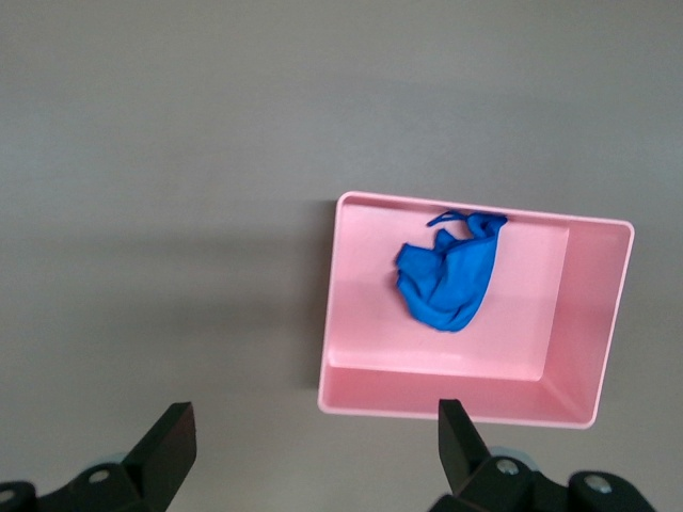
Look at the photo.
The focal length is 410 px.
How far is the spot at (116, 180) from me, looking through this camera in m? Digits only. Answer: 0.496
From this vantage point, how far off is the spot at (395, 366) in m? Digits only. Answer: 0.556
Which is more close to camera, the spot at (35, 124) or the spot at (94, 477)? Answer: spot at (94, 477)
